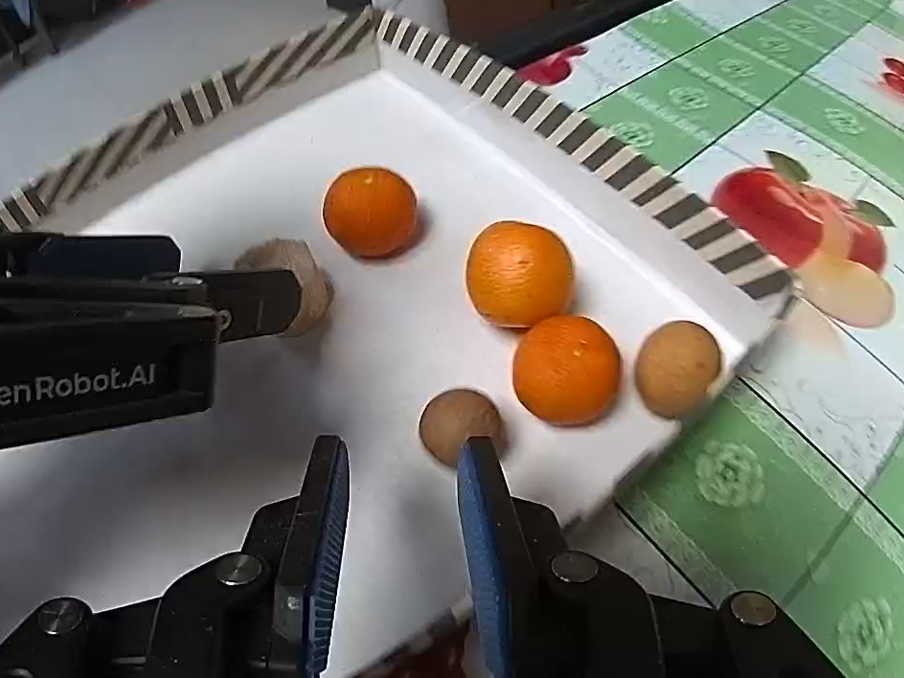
Question: Would the robot find the orange at (566, 372) too wide for its fingers, which open to 6cm? (Y/N)
Answer: N

Question: the move from the small brown round fruit at (460, 415) to the orange at (566, 372) in camera left/right, up/down, forward/back? (Unit: cm) Use signs: + is left and up and forward.
Answer: -2.8, 1.2, -0.4

